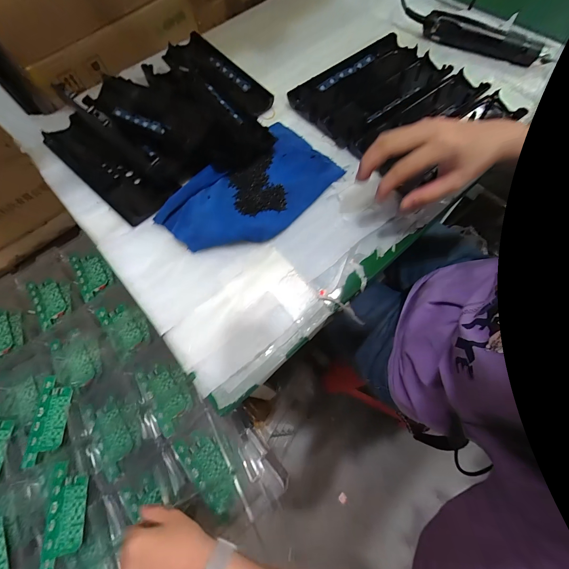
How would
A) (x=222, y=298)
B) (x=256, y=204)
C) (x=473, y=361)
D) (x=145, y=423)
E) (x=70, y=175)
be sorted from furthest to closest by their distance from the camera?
(x=145, y=423)
(x=70, y=175)
(x=256, y=204)
(x=222, y=298)
(x=473, y=361)

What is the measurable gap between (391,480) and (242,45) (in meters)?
1.219

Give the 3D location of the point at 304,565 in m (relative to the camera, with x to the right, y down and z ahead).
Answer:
(0.056, 0.795, 0.792)

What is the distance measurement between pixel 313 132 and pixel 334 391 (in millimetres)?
837

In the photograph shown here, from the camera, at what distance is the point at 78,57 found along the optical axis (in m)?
0.851

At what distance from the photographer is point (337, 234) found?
372 millimetres

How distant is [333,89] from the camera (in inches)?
18.52

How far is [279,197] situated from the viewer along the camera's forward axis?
1.288ft

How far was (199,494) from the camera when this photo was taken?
43.9 centimetres

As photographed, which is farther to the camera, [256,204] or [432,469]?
[432,469]

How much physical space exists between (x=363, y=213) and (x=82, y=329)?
0.572 meters

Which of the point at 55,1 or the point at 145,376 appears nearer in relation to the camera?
the point at 145,376

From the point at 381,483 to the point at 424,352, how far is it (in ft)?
2.396

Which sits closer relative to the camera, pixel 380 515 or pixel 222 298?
pixel 222 298

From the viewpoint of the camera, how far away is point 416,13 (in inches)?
19.51

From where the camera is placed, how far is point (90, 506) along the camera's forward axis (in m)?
0.425

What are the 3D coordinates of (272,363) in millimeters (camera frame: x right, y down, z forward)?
(-13, 89, 320)

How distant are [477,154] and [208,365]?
0.350 meters

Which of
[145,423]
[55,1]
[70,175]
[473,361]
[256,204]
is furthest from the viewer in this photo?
[55,1]

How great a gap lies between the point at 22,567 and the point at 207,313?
1.587 feet

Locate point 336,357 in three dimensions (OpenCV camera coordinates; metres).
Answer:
(0.185, 0.261, 1.010)

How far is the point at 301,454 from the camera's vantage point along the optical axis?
3.073 ft

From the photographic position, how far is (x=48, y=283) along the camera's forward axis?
1.989 ft
